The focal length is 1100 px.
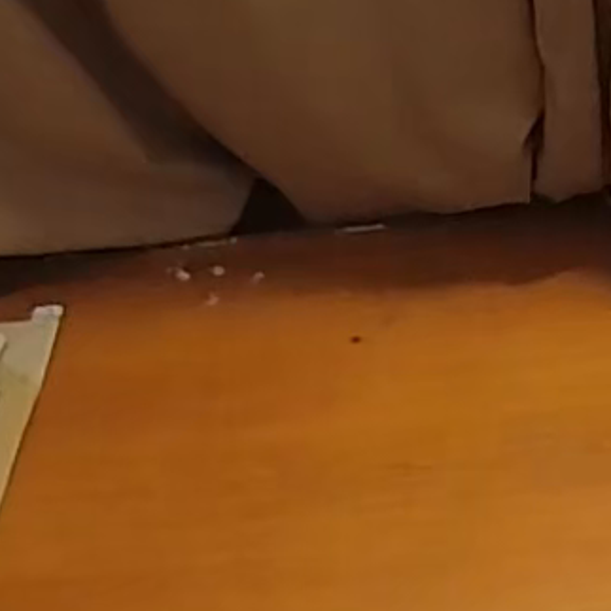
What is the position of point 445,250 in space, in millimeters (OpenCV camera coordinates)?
(108, -42, 848)

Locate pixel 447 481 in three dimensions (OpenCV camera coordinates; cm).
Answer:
(9.1, 11.3, 69.7)

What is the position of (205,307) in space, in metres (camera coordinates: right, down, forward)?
(-0.075, 0.002, 0.851)

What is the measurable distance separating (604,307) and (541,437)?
0.124 m

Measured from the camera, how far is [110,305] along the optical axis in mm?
865

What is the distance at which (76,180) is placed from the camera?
0.834 m

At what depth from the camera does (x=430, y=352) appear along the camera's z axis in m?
0.774

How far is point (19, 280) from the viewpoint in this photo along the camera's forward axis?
2.883ft

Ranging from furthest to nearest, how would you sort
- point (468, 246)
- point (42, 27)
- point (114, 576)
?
point (468, 246), point (42, 27), point (114, 576)

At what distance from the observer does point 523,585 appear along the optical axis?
0.646 metres

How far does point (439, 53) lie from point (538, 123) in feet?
0.342

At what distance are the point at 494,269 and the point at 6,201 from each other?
36.0 cm

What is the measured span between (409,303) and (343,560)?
0.223 meters

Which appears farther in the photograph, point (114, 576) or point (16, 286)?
point (16, 286)

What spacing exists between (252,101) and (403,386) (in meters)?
0.216

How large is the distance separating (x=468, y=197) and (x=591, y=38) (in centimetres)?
16.1

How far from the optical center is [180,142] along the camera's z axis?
0.850 meters

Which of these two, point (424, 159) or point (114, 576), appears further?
point (424, 159)

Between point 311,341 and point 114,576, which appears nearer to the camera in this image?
point 114,576

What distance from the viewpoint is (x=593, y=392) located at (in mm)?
718

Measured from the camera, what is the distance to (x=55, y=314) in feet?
2.851

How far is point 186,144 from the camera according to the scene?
85.5cm

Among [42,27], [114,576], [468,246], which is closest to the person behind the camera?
[114,576]
